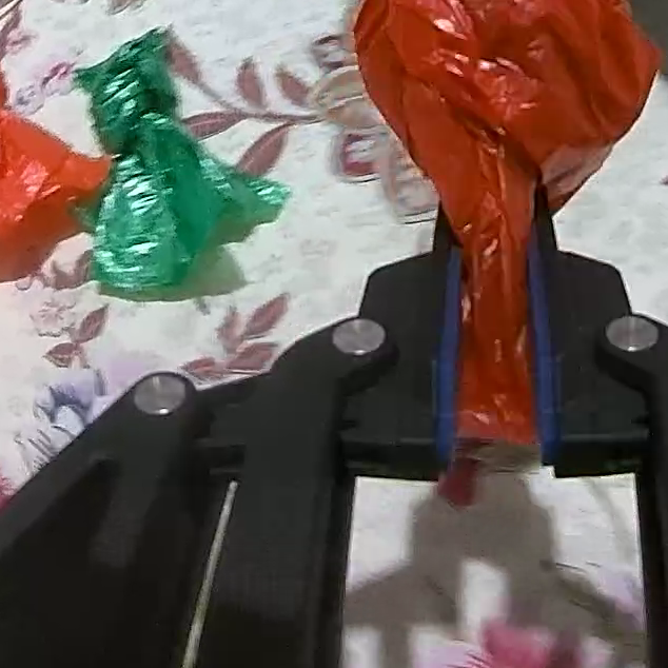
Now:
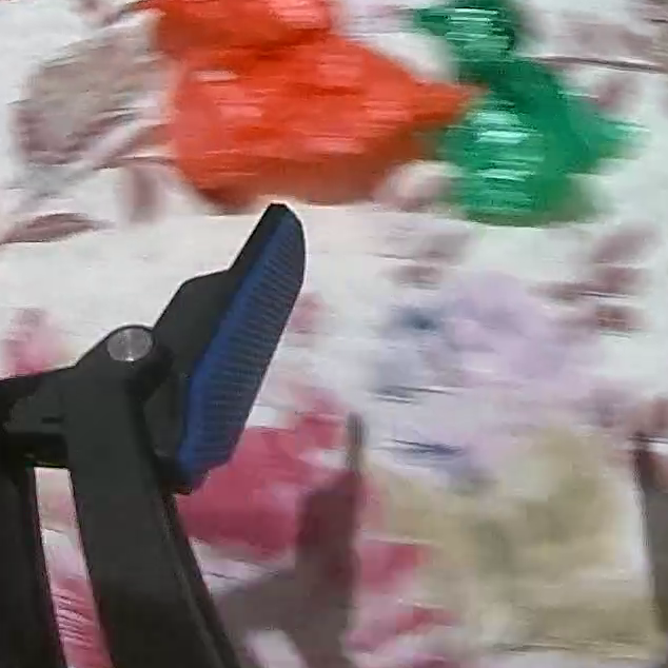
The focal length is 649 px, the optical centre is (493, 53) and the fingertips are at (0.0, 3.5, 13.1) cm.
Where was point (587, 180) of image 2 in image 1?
[225, 249]
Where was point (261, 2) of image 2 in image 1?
out of view
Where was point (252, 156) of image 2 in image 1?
out of view
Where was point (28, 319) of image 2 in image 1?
out of view
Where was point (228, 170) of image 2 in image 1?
out of view
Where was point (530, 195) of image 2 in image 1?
[156, 268]
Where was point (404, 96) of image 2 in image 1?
[47, 170]
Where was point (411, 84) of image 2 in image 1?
[60, 156]
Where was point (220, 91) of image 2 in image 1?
out of view
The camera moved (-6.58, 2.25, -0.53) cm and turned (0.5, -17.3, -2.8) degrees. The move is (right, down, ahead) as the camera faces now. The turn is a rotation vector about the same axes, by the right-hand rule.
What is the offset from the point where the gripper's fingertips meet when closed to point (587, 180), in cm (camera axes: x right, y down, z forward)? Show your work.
Match in image 1: (225, 249)
Lens distortion: too large to triangulate
Depth by eye ≈ 23.7 cm
Right of the camera ≈ 3.5 cm
Down from the camera ≈ 4.8 cm
From the fingertips = (right, down, depth) − fingertips = (3.5, 4.8, 23.7) − (0.0, 3.5, 13.1) = (3.5, 1.3, 10.6) cm
Between the fingers? no
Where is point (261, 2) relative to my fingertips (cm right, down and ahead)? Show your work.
Match in image 1: out of view, so can't triangulate
Depth by eye ≈ 24.0 cm
Right of the camera ≈ -9.0 cm
Down from the camera ≈ -2.0 cm
From the fingertips = (right, down, depth) − fingertips = (-9.0, -2.0, 24.0) − (0.0, 3.5, 13.1) = (-9.0, -5.5, 10.9) cm
Between the fingers? no
